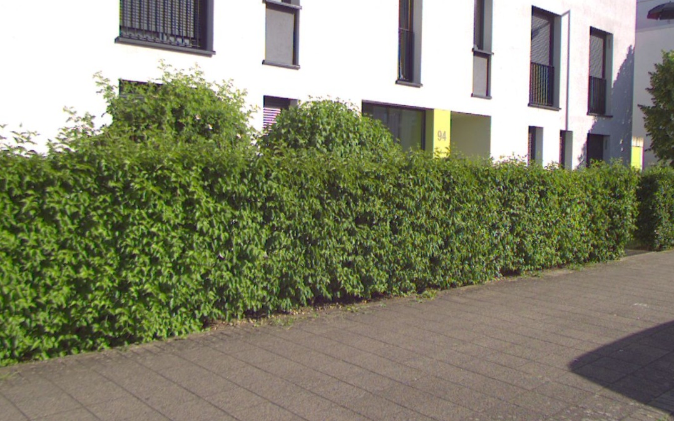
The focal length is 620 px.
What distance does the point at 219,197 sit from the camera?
5273mm

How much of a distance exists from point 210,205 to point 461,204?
3.39 meters

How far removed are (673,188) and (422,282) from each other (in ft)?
22.0

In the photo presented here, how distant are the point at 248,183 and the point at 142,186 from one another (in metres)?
0.97

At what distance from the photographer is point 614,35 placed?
17895 mm

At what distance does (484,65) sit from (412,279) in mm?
7955

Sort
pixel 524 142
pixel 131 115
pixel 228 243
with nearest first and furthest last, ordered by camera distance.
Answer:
pixel 228 243, pixel 131 115, pixel 524 142

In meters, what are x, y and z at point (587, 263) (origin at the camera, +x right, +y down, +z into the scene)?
(3.75, 0.76, 9.42)

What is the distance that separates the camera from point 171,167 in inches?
194

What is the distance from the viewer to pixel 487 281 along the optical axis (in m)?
7.79

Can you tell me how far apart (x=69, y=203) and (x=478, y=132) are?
448 inches

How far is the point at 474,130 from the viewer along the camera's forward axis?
47.4 ft

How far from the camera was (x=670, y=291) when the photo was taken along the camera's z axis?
750 cm

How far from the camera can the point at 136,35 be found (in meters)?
8.61

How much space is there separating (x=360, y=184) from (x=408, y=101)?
613cm

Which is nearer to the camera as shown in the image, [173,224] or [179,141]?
[173,224]

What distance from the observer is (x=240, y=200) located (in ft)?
17.7

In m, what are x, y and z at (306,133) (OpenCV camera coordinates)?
(-0.37, -0.89, 7.41)

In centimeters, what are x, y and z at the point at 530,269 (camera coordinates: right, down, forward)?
(270, 80, 877)

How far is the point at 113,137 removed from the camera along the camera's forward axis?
499 centimetres

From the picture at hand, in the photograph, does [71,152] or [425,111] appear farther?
[425,111]

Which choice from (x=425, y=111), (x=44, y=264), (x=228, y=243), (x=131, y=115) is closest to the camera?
(x=44, y=264)

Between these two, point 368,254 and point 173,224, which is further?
point 368,254
